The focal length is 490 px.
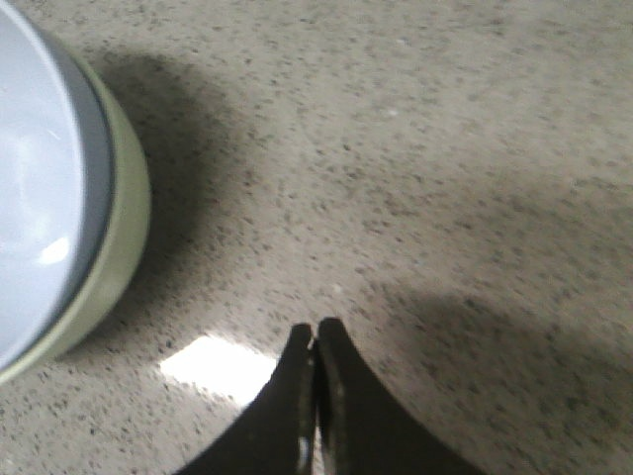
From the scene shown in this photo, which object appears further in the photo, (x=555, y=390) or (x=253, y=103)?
(x=253, y=103)

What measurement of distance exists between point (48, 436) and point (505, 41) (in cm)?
24.2

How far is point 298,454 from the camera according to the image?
65 mm

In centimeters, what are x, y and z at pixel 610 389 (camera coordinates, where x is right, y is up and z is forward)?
(9.9, -5.4, 16.4)

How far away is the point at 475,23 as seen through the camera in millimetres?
197

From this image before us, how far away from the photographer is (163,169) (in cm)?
21.2

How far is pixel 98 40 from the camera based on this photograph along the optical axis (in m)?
0.231

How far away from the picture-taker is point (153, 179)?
21.2 centimetres

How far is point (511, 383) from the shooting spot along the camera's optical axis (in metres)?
0.170

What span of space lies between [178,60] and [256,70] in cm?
3.8

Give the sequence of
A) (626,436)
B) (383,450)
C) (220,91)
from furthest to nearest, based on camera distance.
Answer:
1. (220,91)
2. (626,436)
3. (383,450)

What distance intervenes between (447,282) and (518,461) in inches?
2.49

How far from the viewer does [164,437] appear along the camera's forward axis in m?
0.190

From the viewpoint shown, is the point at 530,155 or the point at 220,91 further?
the point at 220,91

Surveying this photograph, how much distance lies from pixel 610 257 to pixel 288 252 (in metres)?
0.116

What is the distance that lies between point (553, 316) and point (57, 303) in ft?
0.524

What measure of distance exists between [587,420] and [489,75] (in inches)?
5.06

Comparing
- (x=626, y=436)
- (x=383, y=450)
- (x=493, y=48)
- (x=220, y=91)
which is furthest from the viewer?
(x=220, y=91)

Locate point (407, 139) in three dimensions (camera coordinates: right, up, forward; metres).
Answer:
(0.038, 0.035, 0.193)

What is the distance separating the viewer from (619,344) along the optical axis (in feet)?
0.544

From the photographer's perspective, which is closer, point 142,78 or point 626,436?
point 626,436

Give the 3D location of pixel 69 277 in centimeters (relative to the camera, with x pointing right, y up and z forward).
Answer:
(-6.9, -1.5, 14.0)

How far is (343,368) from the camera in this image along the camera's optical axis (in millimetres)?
89
